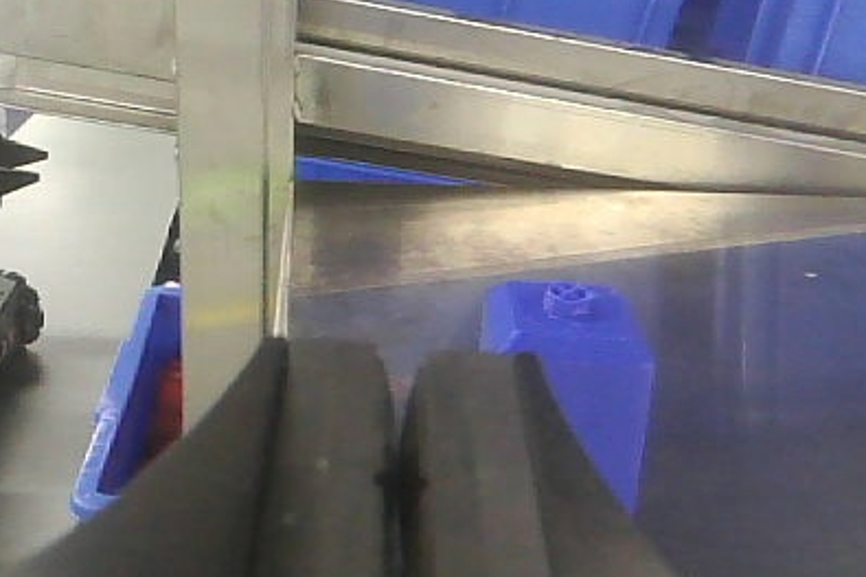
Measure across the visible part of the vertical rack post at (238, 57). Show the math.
True span ≈ 6.0 cm
Edge pixels: (178, 57), (292, 57)
Apparent span = 292 - 178 = 114 px
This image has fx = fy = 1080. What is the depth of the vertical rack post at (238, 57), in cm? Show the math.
Depth = focal length · true span / apparent span = 1080 · 6.0 / 114 = 56.8 cm
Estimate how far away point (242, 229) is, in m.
0.606
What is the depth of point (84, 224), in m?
2.178
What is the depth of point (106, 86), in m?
0.630
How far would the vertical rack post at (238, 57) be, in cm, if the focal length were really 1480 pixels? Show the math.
Depth = focal length · true span / apparent span = 1480 · 6.0 / 114 = 77.9 cm
